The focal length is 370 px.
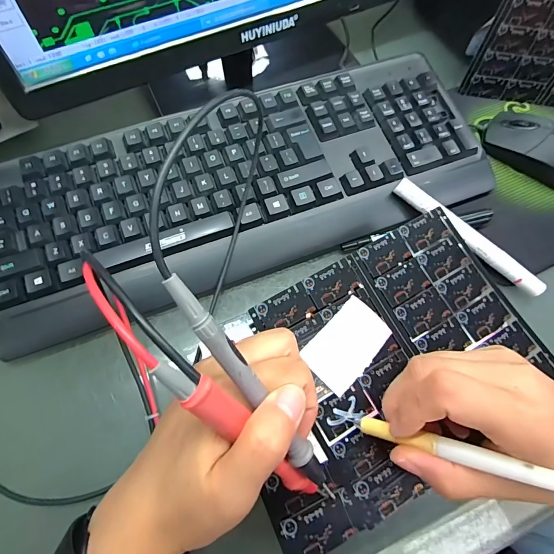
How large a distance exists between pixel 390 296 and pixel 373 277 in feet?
0.057

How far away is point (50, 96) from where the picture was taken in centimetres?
28.4

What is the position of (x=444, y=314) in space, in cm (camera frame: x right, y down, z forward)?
(11.7, 2.5, 26.5)

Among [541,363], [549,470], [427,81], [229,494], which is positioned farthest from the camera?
[427,81]

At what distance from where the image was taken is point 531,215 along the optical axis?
0.348 meters

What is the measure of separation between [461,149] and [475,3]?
0.189 metres

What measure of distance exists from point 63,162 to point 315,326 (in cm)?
24.2

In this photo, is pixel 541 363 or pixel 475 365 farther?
pixel 541 363

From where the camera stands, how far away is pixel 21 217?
27.7 cm

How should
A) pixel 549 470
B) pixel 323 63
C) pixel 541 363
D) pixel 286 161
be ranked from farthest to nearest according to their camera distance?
pixel 323 63 > pixel 286 161 > pixel 541 363 > pixel 549 470

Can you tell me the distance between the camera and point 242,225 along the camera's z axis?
296 millimetres

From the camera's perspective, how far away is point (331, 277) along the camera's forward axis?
0.843 ft

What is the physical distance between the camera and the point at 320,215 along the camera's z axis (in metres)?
0.317

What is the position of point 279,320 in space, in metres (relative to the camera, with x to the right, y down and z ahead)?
(0.001, 0.028, 0.244)

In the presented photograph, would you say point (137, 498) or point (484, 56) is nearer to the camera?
point (137, 498)

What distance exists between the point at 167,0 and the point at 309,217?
200mm

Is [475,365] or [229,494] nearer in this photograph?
[229,494]

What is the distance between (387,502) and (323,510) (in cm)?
3.7

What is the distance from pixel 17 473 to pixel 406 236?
31.9cm

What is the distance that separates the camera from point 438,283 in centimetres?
26.9

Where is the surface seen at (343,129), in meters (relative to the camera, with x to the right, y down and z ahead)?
(0.061, -0.135, 0.330)

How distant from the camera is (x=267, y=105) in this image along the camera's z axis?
0.326m

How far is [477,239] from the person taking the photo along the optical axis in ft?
1.028
